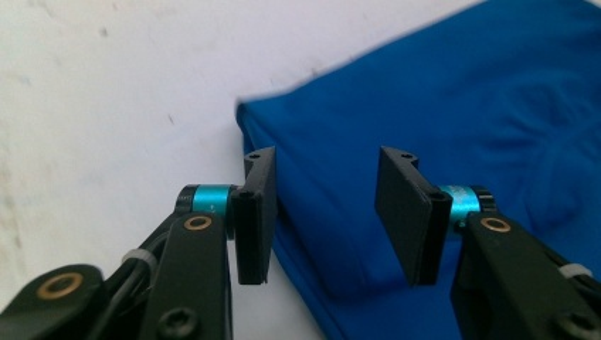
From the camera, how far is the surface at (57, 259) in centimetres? 12.7 centimetres
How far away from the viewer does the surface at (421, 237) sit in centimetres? 7.5 centimetres
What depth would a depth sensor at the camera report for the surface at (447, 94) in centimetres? 18.8 centimetres
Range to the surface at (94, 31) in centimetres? 21.1 centimetres
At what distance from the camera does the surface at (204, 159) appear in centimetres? 15.9 centimetres
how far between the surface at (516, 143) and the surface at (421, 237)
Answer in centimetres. 13.6 centimetres
